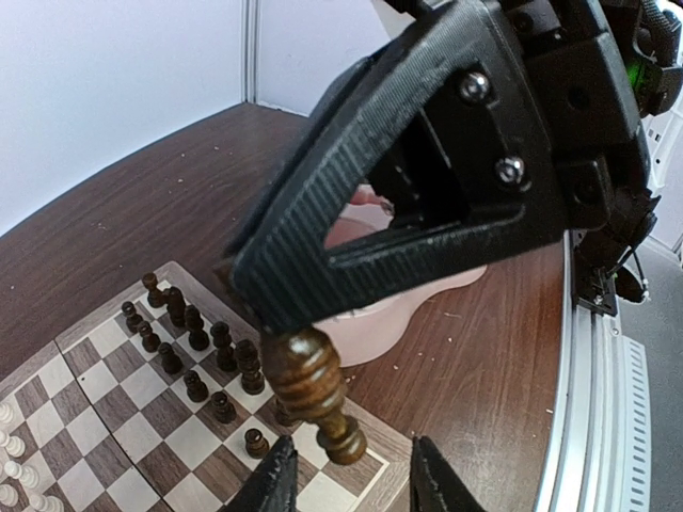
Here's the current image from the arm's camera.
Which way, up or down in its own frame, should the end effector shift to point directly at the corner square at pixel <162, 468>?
down
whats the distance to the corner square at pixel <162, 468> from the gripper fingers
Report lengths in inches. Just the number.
7.0
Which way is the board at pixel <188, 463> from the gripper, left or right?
left
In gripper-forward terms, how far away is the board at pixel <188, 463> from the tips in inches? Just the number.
2.4
